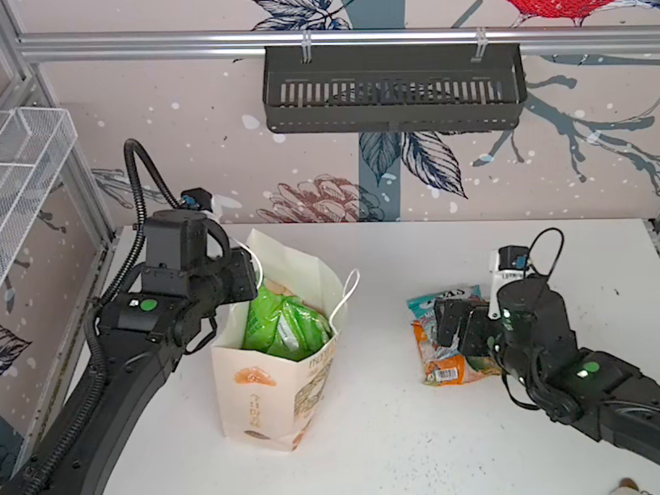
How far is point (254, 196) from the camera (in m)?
1.216
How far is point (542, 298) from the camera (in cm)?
58.6
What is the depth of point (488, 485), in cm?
88.5
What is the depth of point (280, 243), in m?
0.839
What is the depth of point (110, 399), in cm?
49.3
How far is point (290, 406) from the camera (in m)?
0.808
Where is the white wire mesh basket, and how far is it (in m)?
(31, 144), 0.934 m
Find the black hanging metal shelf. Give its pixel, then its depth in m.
(355, 92), 1.070 m
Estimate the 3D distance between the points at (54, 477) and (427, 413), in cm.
62.9
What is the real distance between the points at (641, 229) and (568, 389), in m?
0.780
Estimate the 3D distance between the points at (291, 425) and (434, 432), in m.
0.240
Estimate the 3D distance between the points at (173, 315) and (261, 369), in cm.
20.6
